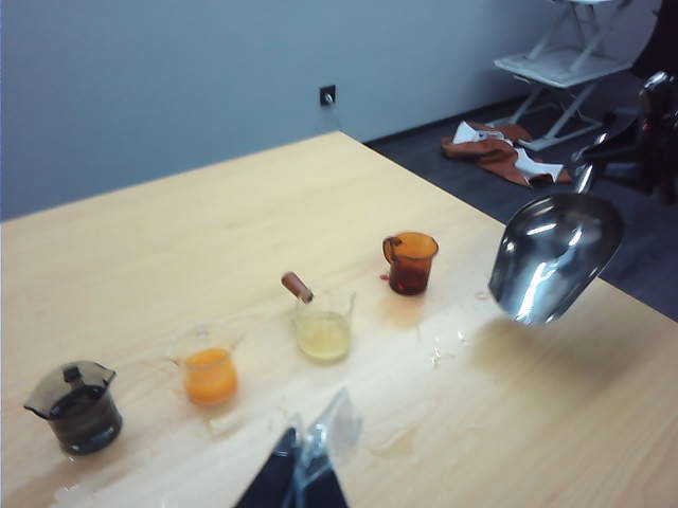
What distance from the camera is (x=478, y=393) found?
1.590 ft

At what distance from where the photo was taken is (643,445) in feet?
1.463

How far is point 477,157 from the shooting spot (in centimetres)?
270.2

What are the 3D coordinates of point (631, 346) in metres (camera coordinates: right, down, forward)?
(0.319, 0.103, 0.544)

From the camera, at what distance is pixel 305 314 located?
0.516 meters

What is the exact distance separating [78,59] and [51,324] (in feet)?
4.206

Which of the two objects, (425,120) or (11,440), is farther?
(425,120)

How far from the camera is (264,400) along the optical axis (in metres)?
0.467

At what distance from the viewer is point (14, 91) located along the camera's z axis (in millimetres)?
1420

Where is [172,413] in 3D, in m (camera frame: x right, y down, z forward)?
(-0.164, 0.148, 0.452)

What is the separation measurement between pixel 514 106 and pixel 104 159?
9.126 ft

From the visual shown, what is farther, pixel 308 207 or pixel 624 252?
pixel 624 252

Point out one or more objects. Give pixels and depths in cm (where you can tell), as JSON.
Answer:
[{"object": "small amber beaker", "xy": [410, 262]}, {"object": "large shiny stainless-steel ice scoop", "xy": [555, 254], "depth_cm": 49.5}]

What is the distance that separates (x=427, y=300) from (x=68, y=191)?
5.107ft

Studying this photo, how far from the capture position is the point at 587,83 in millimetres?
2971

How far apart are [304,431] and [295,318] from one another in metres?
0.148

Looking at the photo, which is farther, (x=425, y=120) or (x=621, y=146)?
(x=425, y=120)

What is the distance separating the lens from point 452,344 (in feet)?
1.754
